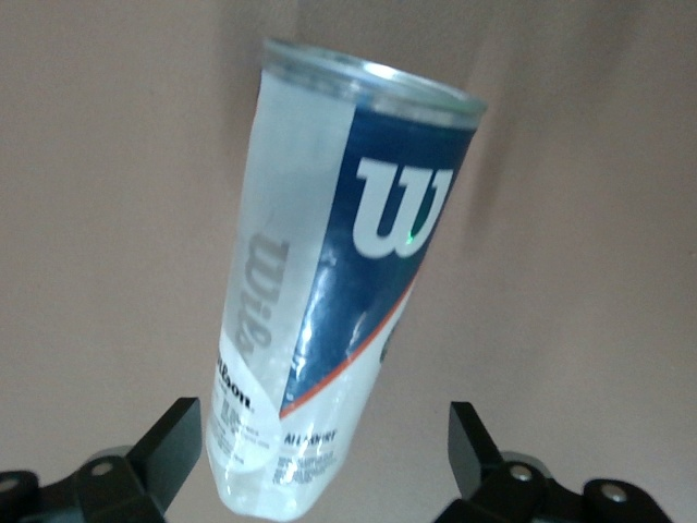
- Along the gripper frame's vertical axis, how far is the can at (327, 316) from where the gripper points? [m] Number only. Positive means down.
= -0.047
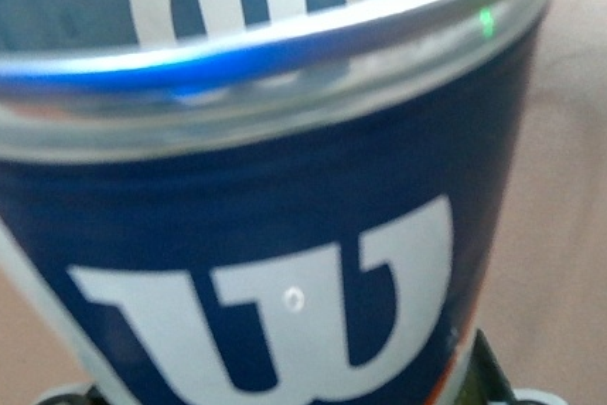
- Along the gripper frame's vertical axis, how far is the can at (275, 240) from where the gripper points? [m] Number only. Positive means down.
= -0.058
